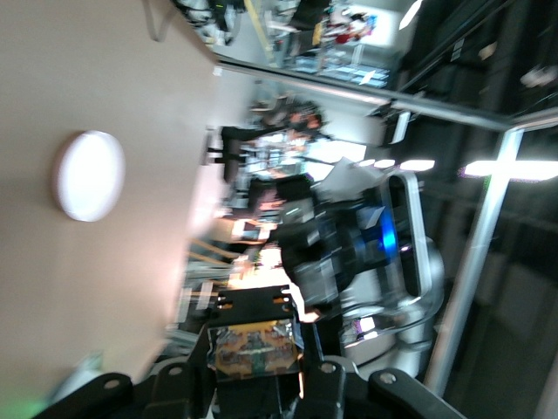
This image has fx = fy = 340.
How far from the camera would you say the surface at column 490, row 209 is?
about 1.29 meters
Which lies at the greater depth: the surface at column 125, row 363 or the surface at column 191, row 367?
the surface at column 125, row 363
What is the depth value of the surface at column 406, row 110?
about 1.25 meters
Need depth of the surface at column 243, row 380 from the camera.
about 0.12 meters
